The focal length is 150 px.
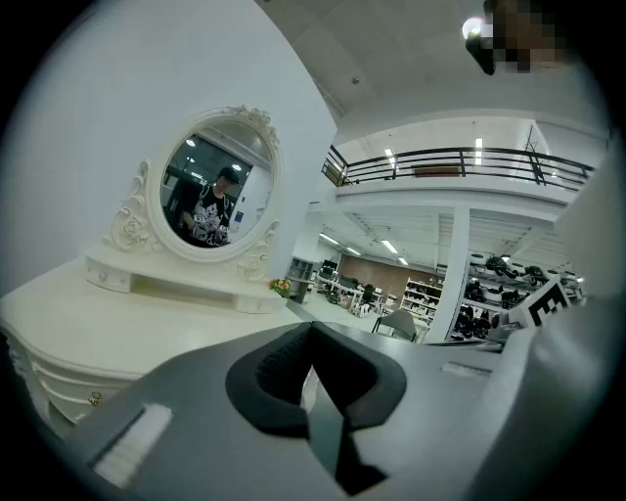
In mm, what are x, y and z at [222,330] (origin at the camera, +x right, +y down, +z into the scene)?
(-270, 239, 367)

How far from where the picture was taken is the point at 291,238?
803mm

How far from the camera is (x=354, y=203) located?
9.406ft

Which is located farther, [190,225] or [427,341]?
[427,341]

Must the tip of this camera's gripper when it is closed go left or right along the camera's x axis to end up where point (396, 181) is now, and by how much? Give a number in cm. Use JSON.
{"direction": "right", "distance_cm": 146.4}

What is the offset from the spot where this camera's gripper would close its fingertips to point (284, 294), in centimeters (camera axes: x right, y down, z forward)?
(-14.9, 16.0, 58.2)

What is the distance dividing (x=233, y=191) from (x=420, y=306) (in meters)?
6.70

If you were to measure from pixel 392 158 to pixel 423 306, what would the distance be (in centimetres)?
537.1

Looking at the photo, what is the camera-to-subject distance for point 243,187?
0.58 meters

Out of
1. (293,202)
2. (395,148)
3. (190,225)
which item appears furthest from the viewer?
(395,148)

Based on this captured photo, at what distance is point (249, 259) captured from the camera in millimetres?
616

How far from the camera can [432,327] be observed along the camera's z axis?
4.847ft

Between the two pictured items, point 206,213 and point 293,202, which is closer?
point 206,213

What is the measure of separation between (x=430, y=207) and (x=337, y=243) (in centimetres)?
329.7

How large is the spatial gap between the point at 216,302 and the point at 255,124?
2.533ft

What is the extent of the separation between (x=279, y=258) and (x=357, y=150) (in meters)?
4.75

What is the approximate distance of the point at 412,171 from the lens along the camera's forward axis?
94.96 inches

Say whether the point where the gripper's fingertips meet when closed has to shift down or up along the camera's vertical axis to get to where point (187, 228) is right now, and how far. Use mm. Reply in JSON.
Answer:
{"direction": "up", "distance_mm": 134}

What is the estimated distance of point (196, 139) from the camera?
402 millimetres

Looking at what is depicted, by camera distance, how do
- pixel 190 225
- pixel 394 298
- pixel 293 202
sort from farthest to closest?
pixel 394 298
pixel 293 202
pixel 190 225

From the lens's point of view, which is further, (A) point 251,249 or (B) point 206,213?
(A) point 251,249

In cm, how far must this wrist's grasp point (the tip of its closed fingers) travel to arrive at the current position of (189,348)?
36.1

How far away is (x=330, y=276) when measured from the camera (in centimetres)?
532.9

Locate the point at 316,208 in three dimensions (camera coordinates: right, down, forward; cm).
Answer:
(8.5, -109.6, 383.5)

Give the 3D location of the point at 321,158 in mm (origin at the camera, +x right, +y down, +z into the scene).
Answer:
(52, -586, 849)

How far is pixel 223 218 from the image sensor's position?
0.54 m

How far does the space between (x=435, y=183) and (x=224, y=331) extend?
9.339ft
